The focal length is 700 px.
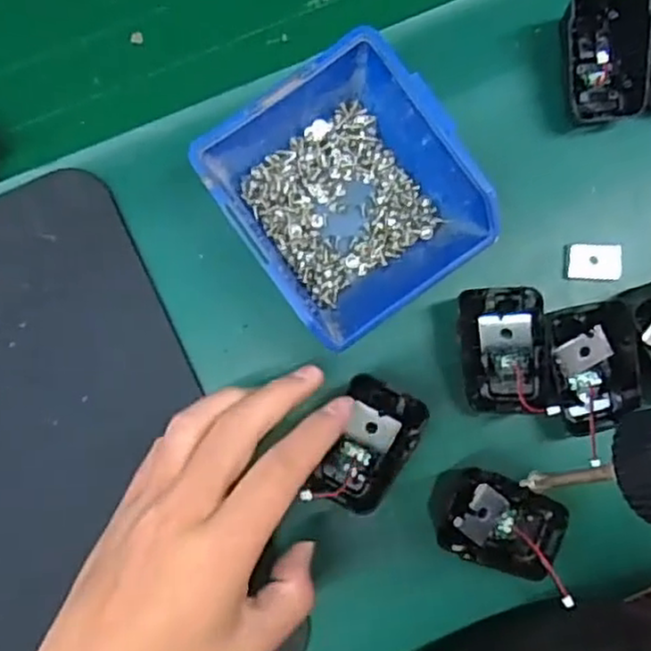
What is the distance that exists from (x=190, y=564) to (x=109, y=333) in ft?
0.534

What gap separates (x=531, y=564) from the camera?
0.367m

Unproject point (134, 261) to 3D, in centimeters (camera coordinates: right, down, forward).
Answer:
(-10.7, -3.6, 39.1)

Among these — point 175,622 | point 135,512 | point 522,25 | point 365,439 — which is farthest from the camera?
point 522,25

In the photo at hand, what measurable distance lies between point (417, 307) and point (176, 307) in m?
0.136

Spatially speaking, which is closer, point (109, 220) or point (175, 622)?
point (175, 622)

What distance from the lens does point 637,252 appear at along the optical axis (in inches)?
15.88

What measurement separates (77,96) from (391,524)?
0.992 ft

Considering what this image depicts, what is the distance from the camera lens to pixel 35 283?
1.275ft

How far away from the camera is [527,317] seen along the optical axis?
14.52 inches

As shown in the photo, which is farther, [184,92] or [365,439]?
[184,92]

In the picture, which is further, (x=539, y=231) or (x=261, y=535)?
(x=539, y=231)

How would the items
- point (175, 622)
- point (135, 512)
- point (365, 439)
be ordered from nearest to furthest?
point (175, 622) → point (135, 512) → point (365, 439)

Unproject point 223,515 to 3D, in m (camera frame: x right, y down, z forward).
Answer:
(-0.040, 0.074, 0.273)

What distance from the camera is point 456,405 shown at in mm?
387

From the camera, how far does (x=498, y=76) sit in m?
0.415

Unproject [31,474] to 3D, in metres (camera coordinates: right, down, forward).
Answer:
(-0.160, 0.081, 0.381)

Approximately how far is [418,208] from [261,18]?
148 mm

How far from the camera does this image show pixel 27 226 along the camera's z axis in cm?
38.8

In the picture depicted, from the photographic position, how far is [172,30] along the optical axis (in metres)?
0.416

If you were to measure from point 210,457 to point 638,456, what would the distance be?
0.555 feet

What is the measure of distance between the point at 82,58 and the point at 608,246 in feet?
1.063

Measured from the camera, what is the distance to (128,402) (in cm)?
38.6
